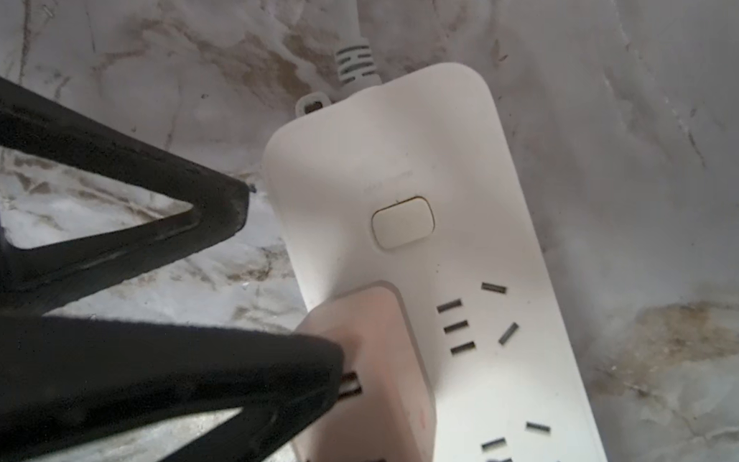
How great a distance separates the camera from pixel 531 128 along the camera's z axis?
164mm

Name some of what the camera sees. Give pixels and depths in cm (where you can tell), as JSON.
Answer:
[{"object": "power strip", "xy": [462, 146], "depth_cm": 13.9}, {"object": "pink adapter", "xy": [381, 354]}]

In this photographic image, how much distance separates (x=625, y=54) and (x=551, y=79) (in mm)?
26

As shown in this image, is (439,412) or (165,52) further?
(165,52)

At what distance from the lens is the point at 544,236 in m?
0.167

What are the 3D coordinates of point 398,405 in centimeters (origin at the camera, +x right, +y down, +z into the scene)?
(0.6, 3.4, 10.1)

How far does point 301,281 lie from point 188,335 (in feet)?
0.273

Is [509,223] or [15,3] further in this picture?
[15,3]

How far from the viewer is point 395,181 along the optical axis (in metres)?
0.143

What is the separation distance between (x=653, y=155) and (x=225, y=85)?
152 millimetres

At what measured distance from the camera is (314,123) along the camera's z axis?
144mm

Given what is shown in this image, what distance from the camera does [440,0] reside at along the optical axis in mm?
164

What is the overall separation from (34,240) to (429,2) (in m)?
0.168

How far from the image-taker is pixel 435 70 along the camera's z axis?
0.138 m

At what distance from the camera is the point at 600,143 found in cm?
16.2

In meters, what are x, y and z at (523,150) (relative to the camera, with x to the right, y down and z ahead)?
(0.054, -0.026, 0.165)

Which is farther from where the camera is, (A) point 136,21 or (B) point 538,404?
(A) point 136,21

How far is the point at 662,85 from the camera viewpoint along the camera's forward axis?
15.7cm
